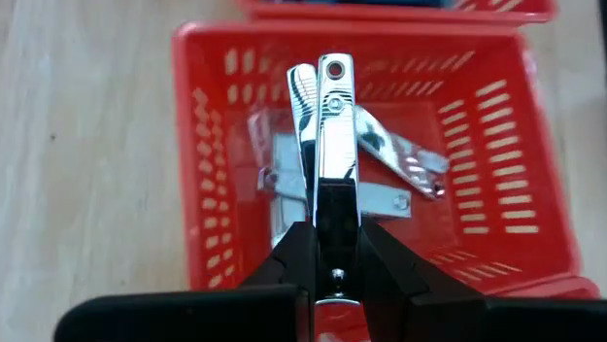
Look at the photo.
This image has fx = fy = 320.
camera to the point at [185, 196] longer than camera to the point at [370, 290]?
Answer: Yes
camera to the point at [479, 123] longer than camera to the point at [243, 37]?
Answer: Yes
Along the viewing direction, how far away is the point at [124, 140], in inches?
Answer: 6.1
Measure how far the point at [243, 37] and the point at [185, 196] are from each other. Give it in inches.
Answer: 2.4
Depth reading at the point at [466, 259], in inches?
Answer: 6.2
Depth reading at the point at [48, 232], in inches?
Answer: 5.5
The point at [48, 232] from the point at [466, 259], distance, in inches?
Answer: 7.8
Estimate the real-world distance between the point at [124, 140] and the point at [370, 290]. Give it in inches.
Answer: 5.3
